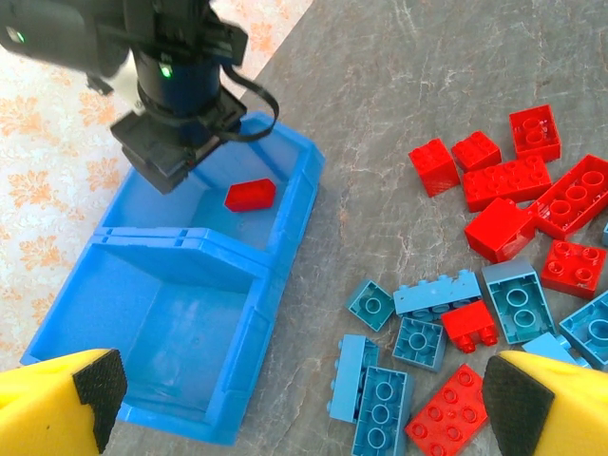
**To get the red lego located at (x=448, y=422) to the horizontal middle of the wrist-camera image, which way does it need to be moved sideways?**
left

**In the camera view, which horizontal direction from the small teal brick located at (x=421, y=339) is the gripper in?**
left

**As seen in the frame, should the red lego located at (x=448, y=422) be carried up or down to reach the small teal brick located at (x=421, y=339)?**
up

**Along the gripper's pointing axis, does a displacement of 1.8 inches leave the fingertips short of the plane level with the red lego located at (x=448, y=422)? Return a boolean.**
true

